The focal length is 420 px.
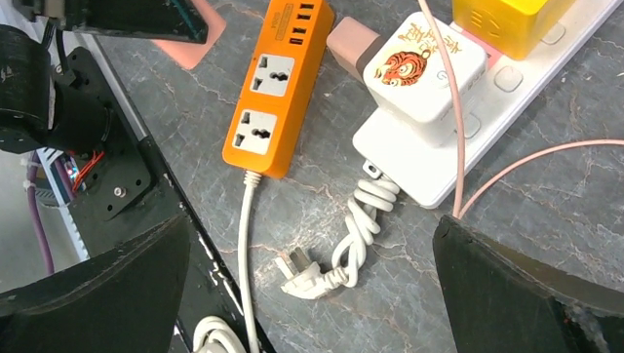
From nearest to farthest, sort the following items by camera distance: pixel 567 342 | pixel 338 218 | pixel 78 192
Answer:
pixel 567 342 < pixel 338 218 < pixel 78 192

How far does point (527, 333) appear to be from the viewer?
3.30 inches

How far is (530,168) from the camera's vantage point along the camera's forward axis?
0.298 meters

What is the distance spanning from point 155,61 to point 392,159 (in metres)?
0.279

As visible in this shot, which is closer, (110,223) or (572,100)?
(572,100)

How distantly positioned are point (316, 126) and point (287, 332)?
0.171 m

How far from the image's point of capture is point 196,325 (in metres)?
0.367

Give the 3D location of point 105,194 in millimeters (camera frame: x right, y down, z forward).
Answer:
(-203, 18, 416)

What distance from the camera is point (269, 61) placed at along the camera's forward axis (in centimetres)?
35.2

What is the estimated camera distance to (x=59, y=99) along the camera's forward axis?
0.375 meters

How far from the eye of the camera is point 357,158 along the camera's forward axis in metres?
0.344

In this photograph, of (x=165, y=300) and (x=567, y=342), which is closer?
(x=567, y=342)

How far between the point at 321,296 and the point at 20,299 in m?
0.262

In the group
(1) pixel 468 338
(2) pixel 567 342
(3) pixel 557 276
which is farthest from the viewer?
(1) pixel 468 338

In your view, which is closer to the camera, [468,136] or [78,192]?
[468,136]

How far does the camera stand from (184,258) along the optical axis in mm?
144

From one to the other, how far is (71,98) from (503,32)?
0.364m

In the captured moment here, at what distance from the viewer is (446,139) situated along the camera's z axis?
285 mm

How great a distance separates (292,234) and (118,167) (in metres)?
0.194

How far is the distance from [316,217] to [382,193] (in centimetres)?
6.8

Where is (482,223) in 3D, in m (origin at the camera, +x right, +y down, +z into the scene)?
(0.123, 0.034, 0.303)

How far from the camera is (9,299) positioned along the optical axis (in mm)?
77

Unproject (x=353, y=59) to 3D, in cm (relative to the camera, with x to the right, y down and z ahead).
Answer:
(2.8, -7.8, 28.1)
